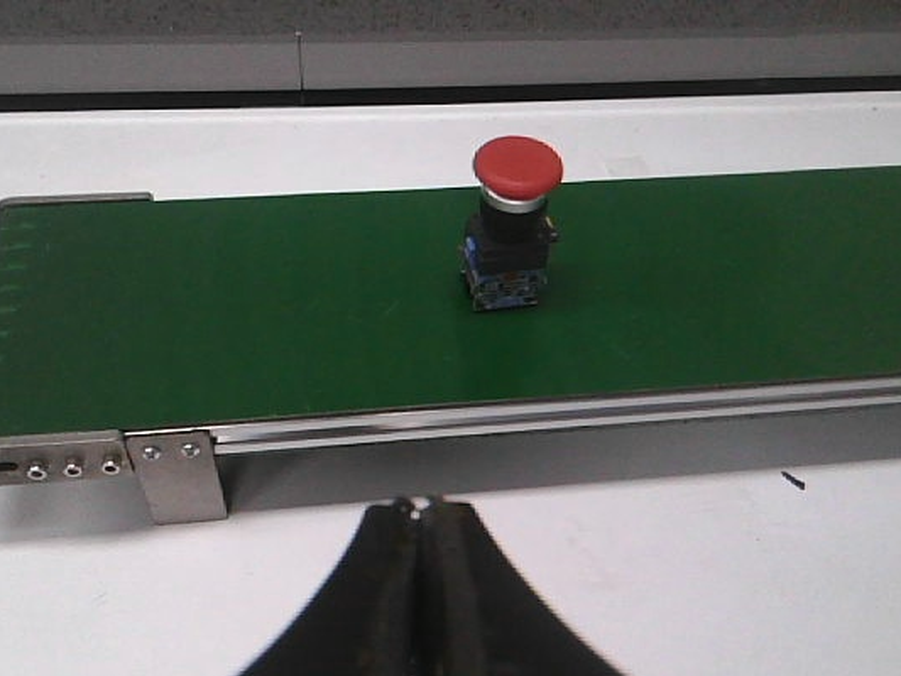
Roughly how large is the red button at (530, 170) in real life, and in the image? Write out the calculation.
True size ≈ 3.8 cm
Edge pixels: (474, 170), (563, 170)
Apparent size = 563 - 474 = 89 px
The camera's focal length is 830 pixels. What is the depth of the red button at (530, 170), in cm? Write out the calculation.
Distance = focal length · true size / apparent size = 830 · 3.8 / 89 = 35.4 cm
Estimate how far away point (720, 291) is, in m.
0.415
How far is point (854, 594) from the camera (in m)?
0.393
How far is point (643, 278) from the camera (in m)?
0.418
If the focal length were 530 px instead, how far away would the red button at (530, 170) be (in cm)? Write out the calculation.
Distance = focal length · true size / apparent size = 530 · 3.8 / 89 = 22.6 cm
